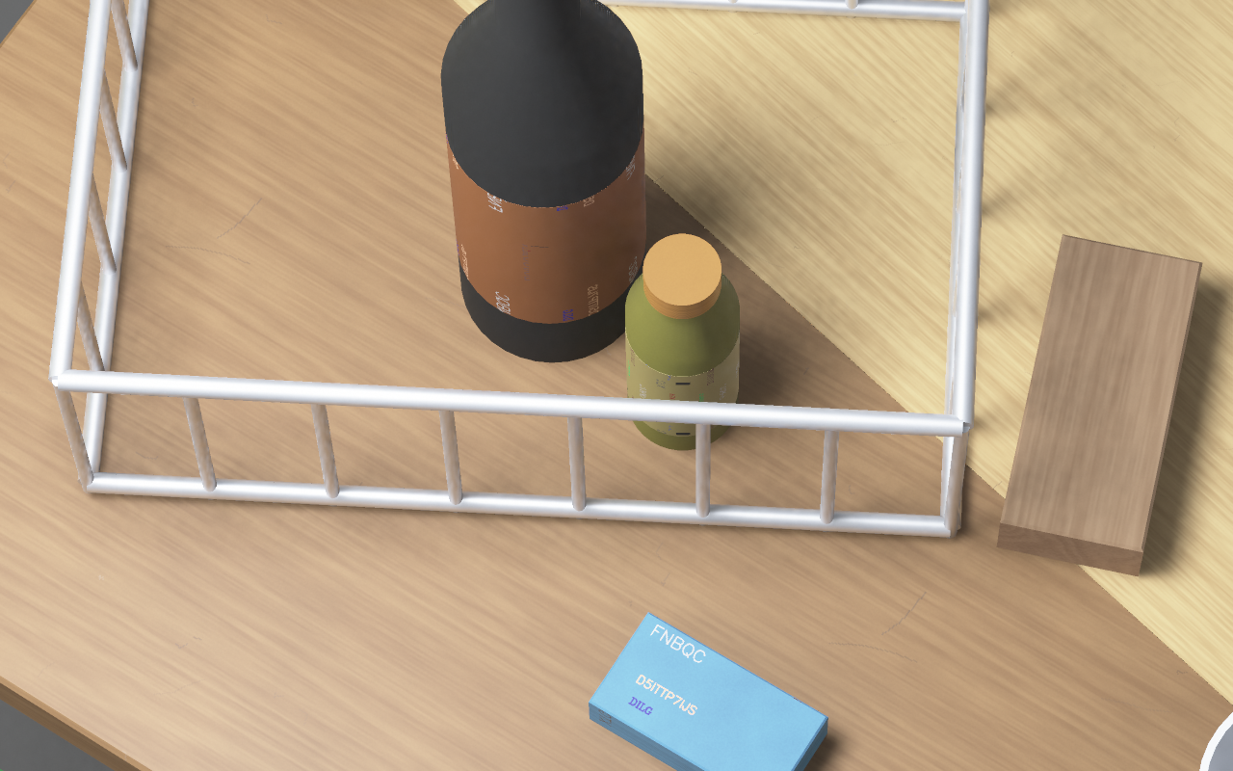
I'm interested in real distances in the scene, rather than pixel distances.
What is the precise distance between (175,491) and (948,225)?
33.4cm

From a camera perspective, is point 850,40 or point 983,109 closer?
point 983,109

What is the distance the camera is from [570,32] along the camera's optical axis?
1.952 meters

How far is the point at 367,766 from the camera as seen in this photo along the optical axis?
2.100 m

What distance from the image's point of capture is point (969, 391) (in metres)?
2.033

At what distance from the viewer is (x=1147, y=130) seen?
86.67 inches

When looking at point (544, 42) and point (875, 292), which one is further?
point (875, 292)

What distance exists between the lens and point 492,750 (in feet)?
6.896

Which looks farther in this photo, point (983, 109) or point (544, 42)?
point (983, 109)

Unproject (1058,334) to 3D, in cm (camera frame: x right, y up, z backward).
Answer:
(17.6, 2.0, -213.5)

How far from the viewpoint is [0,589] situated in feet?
6.991

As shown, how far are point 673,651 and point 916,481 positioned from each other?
0.419ft

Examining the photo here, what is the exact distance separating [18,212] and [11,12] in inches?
41.83

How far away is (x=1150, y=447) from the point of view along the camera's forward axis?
211.6cm

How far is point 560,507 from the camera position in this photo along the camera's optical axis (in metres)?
2.130

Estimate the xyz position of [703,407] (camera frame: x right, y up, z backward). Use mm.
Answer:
(33, -8, -2032)

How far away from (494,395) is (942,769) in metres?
0.236
